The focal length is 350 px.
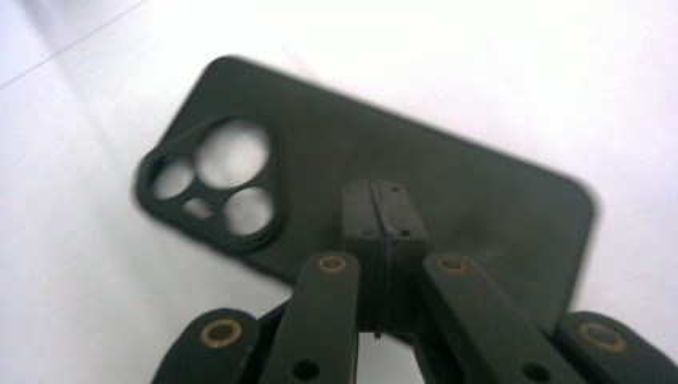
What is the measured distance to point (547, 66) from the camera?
147 mm

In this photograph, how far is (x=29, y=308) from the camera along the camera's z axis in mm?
138

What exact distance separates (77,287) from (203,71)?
4.12 inches

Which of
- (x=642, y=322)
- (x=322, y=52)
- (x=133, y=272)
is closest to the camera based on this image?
(x=642, y=322)

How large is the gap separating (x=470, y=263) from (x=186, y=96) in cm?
14.3

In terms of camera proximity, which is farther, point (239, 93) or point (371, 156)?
point (239, 93)

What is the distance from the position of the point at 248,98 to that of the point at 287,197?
0.050m

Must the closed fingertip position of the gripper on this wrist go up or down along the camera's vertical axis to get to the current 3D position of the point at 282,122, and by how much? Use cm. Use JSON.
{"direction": "up", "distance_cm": 3.6}

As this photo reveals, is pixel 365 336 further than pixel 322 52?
No

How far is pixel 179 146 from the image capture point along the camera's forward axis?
0.142 m

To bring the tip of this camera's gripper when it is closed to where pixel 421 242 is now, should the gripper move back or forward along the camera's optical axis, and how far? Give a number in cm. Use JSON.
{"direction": "back", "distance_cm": 3.7}

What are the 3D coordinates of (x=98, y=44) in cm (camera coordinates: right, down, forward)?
(-12.0, -7.4, 17.2)

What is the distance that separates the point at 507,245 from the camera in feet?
0.396

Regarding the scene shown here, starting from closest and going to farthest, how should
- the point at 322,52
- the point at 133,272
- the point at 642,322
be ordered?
the point at 642,322 → the point at 133,272 → the point at 322,52

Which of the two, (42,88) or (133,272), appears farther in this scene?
(42,88)

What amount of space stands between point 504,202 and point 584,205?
1.13 inches

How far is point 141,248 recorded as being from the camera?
5.53 inches

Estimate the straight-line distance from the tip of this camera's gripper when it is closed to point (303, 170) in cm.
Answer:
3.2

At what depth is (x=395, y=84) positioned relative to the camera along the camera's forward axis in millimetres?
151

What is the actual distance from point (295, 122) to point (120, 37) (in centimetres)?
10.6

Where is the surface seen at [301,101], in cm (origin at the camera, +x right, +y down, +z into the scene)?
(-1.6, -3.8, 14.9)

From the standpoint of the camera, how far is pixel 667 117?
0.447ft

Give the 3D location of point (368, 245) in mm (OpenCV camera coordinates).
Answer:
(7, 12, 75)

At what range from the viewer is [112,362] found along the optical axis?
0.129 m

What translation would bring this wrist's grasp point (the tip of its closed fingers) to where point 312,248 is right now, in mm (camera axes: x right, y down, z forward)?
(-17, 12, 2)

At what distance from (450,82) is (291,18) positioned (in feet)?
0.265

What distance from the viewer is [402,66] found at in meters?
0.154
